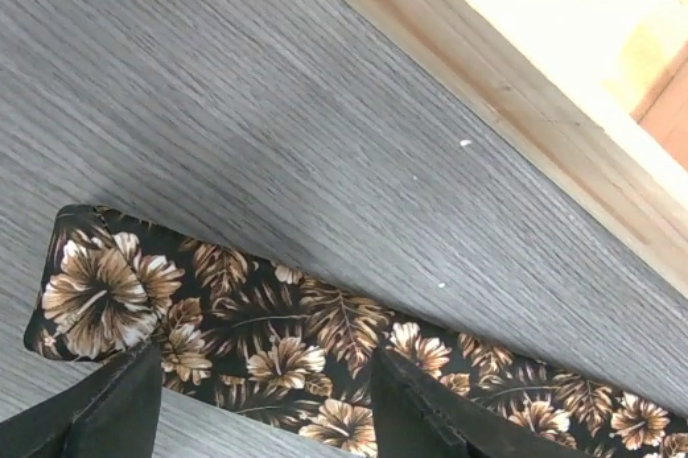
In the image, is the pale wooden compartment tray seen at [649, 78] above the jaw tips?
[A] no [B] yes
[B]
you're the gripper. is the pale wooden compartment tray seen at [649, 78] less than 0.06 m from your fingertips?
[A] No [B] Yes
[A]
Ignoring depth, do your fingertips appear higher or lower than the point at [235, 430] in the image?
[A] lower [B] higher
[B]
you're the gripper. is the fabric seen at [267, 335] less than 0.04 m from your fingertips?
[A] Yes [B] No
[A]
